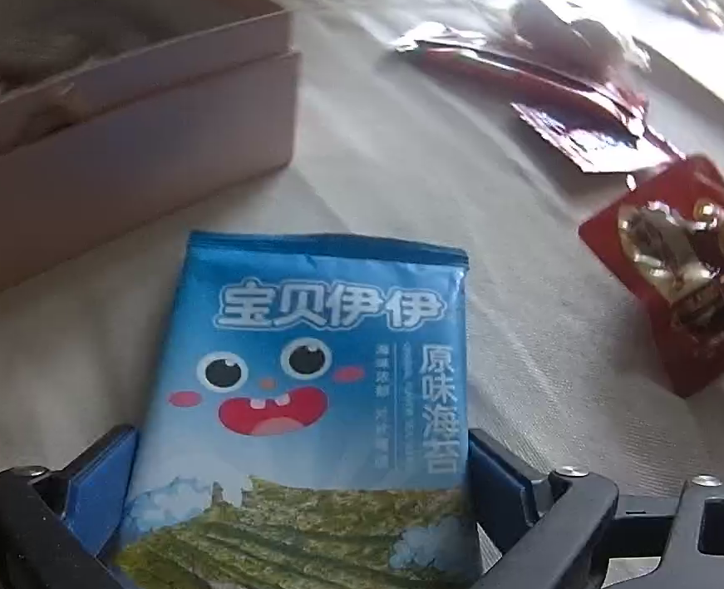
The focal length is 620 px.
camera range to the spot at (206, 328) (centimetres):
15.7
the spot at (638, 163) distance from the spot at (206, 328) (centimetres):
21.8
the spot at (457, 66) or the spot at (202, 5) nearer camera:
spot at (202, 5)
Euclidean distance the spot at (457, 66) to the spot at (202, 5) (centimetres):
14.0
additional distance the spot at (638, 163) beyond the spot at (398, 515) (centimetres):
14.2
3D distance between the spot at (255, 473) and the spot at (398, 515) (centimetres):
3.3
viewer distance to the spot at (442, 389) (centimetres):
14.9
